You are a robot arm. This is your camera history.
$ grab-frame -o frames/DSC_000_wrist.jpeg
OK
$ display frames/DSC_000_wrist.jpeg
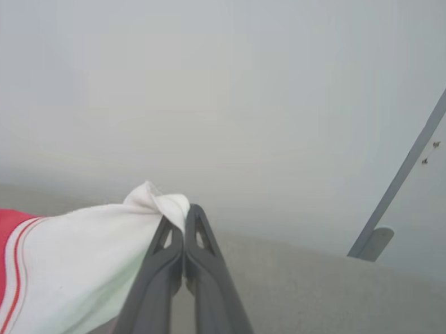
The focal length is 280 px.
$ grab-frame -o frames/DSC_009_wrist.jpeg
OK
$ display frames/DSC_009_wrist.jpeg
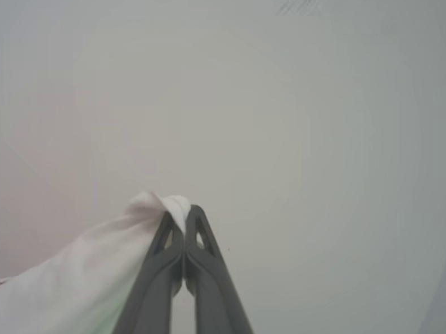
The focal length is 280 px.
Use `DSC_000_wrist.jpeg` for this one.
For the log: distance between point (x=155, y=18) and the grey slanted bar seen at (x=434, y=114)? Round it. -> The distance is about 44 centimetres.
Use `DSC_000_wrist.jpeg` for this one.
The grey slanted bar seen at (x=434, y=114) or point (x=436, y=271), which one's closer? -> I'd say the grey slanted bar seen at (x=434, y=114).
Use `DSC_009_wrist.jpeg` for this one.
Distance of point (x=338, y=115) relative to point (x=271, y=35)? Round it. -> Just about 11 centimetres.
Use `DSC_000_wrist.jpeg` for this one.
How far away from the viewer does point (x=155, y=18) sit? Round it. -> 40 centimetres, roughly.
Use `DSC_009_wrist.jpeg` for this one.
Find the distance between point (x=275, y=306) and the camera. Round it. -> Maybe 32 centimetres.
